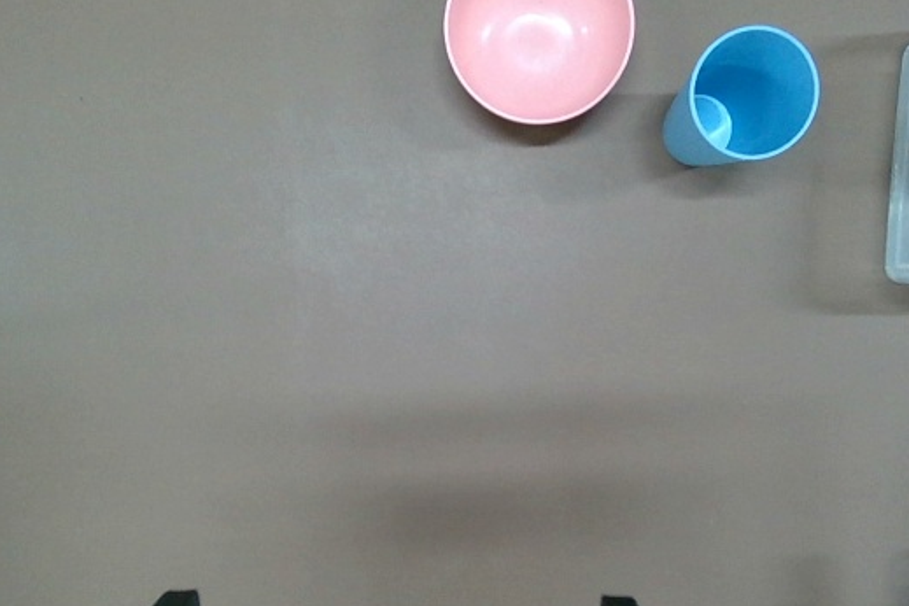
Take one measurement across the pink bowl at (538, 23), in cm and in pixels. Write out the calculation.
True span: about 13.4 cm
Opposite edges: (445, 32), (633, 32)
Span in the image = 633 - 445 = 188 px
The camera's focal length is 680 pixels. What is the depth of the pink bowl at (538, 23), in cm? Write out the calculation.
Depth = focal length * true span / span in the image = 680 * 13.4 / 188 = 48.5 cm
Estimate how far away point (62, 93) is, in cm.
53.8
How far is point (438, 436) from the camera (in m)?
0.57
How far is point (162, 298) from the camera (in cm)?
55.6
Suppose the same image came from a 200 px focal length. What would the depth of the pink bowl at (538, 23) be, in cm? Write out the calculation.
Depth = focal length * true span / span in the image = 200 * 13.4 / 188 = 14.3 cm
